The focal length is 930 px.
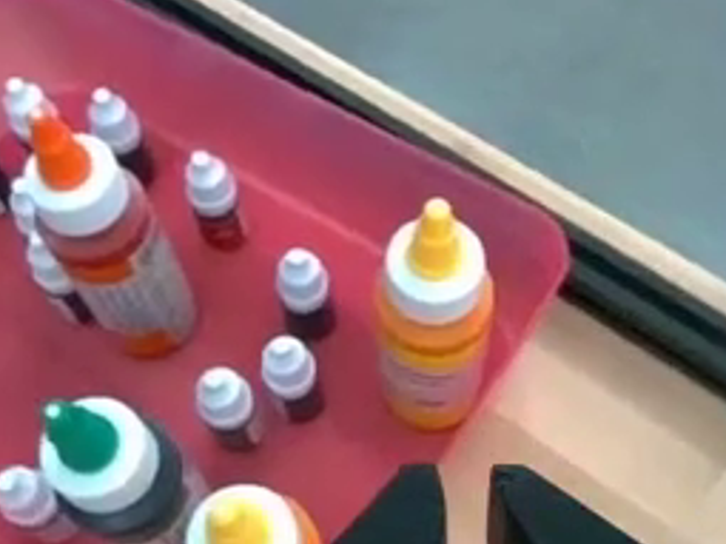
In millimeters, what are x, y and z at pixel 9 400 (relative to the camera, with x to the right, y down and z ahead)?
(-131, 48, 347)

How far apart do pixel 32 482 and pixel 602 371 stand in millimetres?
200

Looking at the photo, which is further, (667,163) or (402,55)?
(402,55)

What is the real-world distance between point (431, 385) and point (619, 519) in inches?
3.41

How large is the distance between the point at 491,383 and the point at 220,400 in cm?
8.8

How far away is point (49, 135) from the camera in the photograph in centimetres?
26.2

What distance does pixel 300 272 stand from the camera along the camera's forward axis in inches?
12.56

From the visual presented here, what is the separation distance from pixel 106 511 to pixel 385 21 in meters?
1.428

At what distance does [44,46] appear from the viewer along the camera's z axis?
1.300 ft

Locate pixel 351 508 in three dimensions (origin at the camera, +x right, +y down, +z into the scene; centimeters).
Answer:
(-0.4, 8.3, 32.0)

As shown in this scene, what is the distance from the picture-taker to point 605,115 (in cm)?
146.3

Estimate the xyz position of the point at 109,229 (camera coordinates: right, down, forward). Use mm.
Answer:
(-75, -12, 281)

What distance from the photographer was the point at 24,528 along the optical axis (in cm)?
29.0

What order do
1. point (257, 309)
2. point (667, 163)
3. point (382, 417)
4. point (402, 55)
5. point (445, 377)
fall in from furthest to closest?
point (402, 55) > point (667, 163) > point (257, 309) > point (382, 417) > point (445, 377)

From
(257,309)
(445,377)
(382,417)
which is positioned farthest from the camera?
(257,309)

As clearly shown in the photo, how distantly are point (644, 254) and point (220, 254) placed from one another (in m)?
0.165

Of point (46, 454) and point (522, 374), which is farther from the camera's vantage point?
point (522, 374)

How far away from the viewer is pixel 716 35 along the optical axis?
1.529m

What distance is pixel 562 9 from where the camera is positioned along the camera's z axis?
61.90 inches

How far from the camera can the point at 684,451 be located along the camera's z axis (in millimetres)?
323

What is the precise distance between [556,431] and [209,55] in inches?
7.19

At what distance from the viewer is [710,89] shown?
147.7 cm

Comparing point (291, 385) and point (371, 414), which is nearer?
point (291, 385)
